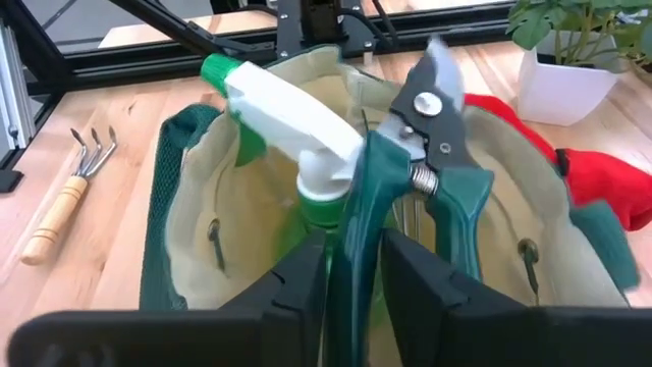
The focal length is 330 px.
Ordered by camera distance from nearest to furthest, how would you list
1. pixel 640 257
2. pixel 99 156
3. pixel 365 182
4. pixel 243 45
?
pixel 365 182, pixel 640 257, pixel 99 156, pixel 243 45

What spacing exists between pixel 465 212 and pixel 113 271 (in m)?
0.277

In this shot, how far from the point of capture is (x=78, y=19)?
258.5cm

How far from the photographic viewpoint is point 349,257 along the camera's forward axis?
9.6 cm

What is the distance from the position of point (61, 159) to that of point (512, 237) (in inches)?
16.99

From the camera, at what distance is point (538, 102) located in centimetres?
31.7

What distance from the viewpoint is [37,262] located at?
26.5 cm

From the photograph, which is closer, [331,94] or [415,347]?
[415,347]

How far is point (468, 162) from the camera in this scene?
0.122m

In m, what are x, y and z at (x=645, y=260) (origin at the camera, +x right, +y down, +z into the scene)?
(0.235, 0.055, 0.240)

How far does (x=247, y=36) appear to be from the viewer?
1.517 ft

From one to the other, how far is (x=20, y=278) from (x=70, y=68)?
29.9 centimetres

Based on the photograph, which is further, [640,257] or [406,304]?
[640,257]

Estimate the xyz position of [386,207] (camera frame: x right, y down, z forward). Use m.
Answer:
(0.021, 0.007, 0.110)

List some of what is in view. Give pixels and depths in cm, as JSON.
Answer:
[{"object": "pruning shears", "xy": [423, 153], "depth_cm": 12.5}, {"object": "green spray bottle", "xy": [305, 153], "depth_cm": 13.4}]

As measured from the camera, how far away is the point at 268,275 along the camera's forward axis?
0.071 m

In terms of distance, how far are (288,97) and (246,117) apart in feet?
0.070

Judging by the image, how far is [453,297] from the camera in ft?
0.208
